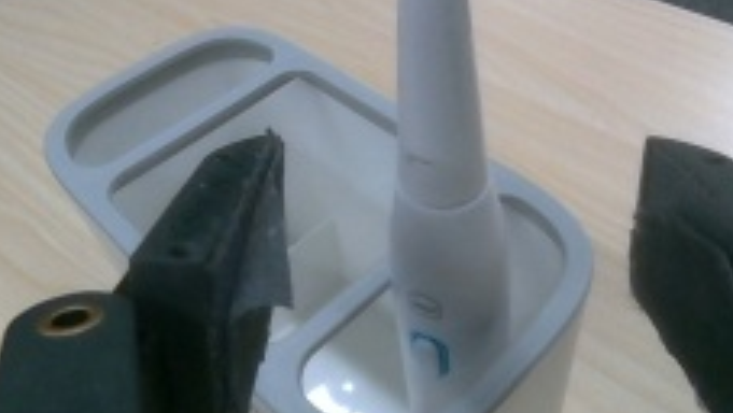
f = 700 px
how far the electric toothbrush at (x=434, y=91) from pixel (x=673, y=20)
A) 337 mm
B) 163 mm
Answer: A
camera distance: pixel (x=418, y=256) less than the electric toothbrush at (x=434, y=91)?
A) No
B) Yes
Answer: A
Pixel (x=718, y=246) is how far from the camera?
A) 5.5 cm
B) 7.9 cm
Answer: B
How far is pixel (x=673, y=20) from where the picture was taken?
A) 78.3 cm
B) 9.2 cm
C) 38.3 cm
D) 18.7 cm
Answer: C
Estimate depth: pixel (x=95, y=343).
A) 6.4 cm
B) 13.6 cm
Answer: A
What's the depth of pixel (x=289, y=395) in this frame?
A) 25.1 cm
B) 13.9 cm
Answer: B
